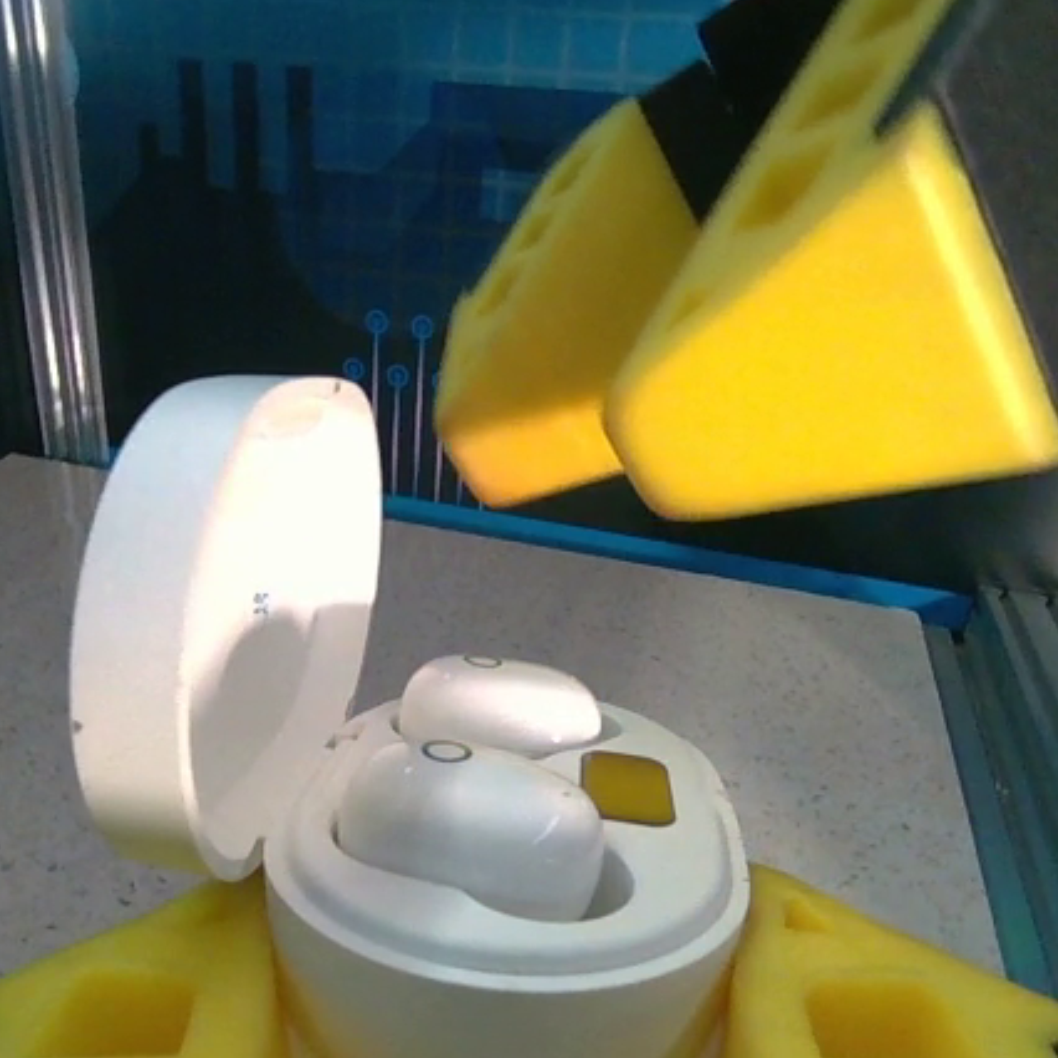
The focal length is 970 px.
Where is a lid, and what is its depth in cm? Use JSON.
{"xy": [239, 567], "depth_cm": 8.4}
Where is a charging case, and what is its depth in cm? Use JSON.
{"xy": [478, 1021], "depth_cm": 6.3}
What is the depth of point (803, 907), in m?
0.078
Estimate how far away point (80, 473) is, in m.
0.761
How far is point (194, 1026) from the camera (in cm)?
6.2
